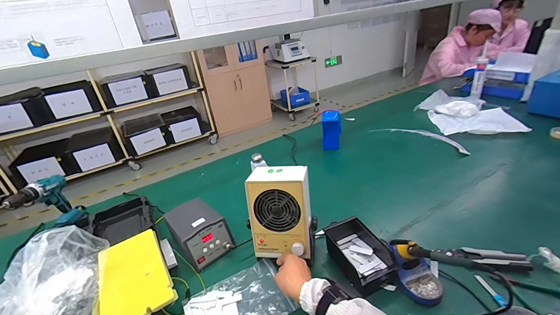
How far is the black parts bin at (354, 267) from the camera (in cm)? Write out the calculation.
Edge pixels: (336, 222), (384, 285)
True span: about 20.2 cm
Apparent span = sqrt((384 - 336)^2 + (285 - 222)^2) = 79 px
Focal length: about 270 px
Distance = focal length * true span / apparent span = 270 * 20.2 / 79 = 69.0 cm
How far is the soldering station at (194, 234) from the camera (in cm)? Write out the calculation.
Edge pixels: (182, 204), (218, 259)
True span: about 19.4 cm
Apparent span = sqrt((218 - 182)^2 + (259 - 204)^2) = 66 px
Distance = focal length * true span / apparent span = 270 * 19.4 / 66 = 79.4 cm
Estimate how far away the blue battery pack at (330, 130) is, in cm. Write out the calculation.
Edge pixels: (330, 110), (333, 149)
True span: about 18.6 cm
Apparent span = sqrt((333 - 330)^2 + (149 - 110)^2) = 39 px
Distance = focal length * true span / apparent span = 270 * 18.6 / 39 = 128.8 cm
